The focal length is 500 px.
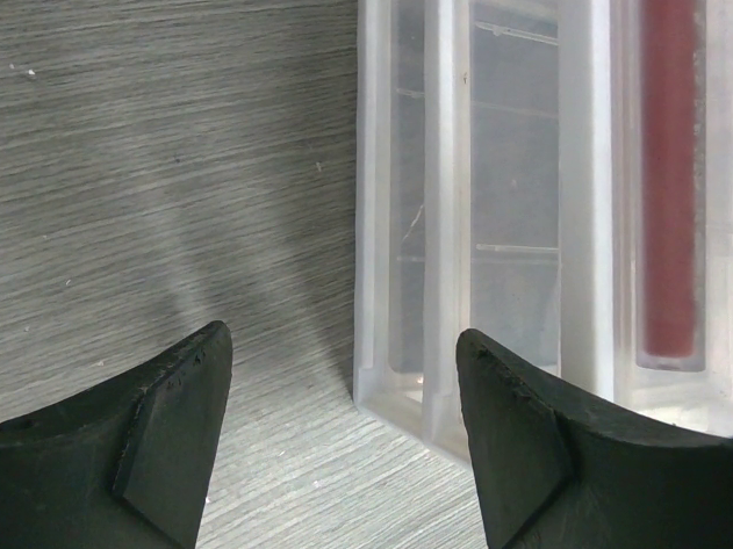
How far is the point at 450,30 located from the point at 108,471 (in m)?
0.138

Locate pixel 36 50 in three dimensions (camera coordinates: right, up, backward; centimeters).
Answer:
(-12.9, 8.8, -19.0)

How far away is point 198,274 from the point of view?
0.694 ft

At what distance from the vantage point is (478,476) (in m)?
0.125

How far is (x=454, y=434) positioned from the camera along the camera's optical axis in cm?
14.7

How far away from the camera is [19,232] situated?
7.32 inches

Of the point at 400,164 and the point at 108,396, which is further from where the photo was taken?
the point at 400,164

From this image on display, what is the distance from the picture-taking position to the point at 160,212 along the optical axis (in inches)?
8.12

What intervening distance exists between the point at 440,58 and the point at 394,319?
0.390 ft

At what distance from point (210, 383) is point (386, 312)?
11.5cm

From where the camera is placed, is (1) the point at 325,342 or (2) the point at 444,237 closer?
(2) the point at 444,237

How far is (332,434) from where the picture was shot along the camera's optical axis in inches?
9.16

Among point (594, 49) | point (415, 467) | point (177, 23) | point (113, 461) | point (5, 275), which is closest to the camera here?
point (113, 461)

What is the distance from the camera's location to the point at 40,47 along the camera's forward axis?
0.191m

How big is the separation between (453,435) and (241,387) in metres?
0.106

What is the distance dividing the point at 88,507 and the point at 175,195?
0.162 metres

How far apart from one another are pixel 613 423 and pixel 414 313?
15.3cm

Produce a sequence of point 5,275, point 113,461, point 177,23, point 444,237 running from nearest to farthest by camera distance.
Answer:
point 113,461 < point 444,237 < point 5,275 < point 177,23

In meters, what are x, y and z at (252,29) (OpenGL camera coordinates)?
(-0.052, 0.111, -0.225)

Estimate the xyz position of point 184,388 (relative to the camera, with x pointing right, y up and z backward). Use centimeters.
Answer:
(-3.8, -2.4, -10.4)

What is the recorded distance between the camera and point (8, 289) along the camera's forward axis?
18.4cm

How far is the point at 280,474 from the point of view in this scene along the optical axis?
8.77 inches

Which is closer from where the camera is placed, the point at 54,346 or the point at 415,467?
the point at 54,346
